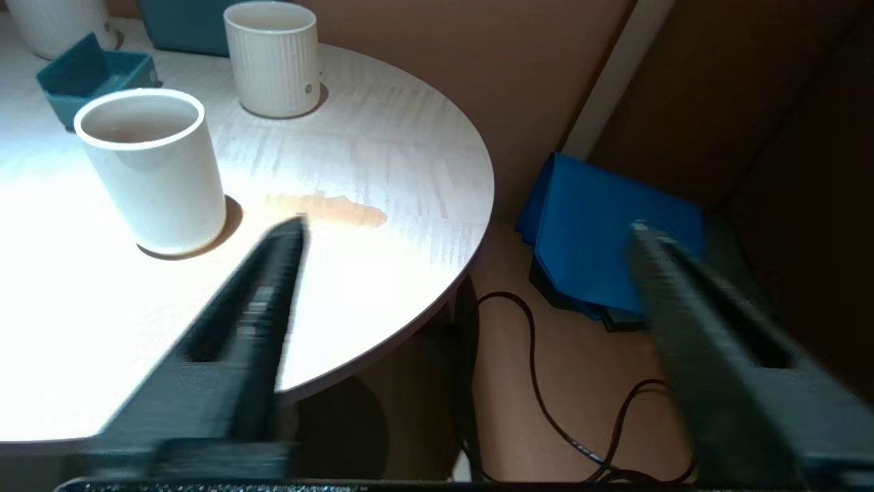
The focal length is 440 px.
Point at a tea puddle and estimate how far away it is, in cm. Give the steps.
Position in the image: (328, 208)
Edge pixels: (262, 199), (387, 215)
Size in pixels = √((387 − 262)² + (215 − 199)²) = 126 px
Real size ≈ 11.0 cm
Distance from the camera = focal length × real size ÷ size in pixels = 440 × 11.0 ÷ 126 = 38.4 cm
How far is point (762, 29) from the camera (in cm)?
61.8
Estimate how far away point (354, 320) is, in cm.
30.2
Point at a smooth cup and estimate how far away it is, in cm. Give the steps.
Position in the image: (153, 178)
Edge pixels: (132, 89), (171, 255)
Size in pixels = √((171 − 132)² + (255 − 89)²) = 171 px
Real size ≈ 11.5 cm
Distance from the camera = focal length × real size ÷ size in pixels = 440 × 11.5 ÷ 171 = 29.6 cm
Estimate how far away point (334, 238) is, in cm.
35.9
